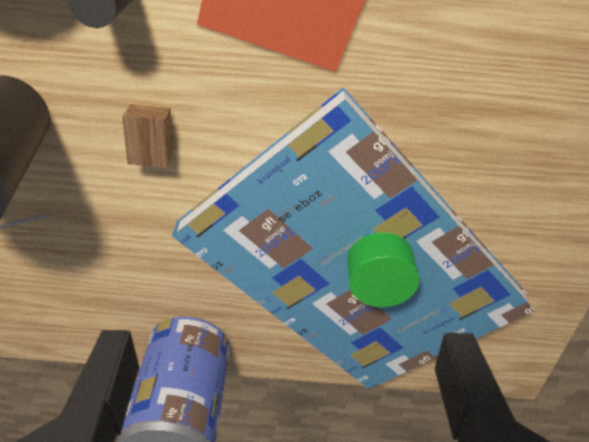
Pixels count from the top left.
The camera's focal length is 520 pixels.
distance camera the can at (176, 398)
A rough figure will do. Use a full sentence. In this image, the depth of the can at (176, 398) is roughly 40 cm.
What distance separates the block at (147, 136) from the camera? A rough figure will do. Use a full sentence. The camera sees the block at (147, 136) at a depth of 34 cm.
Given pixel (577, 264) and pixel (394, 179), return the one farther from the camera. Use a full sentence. From the camera's viewpoint, the farther of pixel (577, 264) and pixel (394, 179) is pixel (577, 264).
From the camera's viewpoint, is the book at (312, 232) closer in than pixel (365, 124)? No
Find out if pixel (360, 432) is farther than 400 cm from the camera No
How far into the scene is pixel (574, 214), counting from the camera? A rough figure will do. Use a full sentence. Looking through the camera, pixel (574, 214) is about 39 cm away.
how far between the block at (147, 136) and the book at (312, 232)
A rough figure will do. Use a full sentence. distance from the block at (147, 136) to the book at (312, 232) is roughly 13 cm
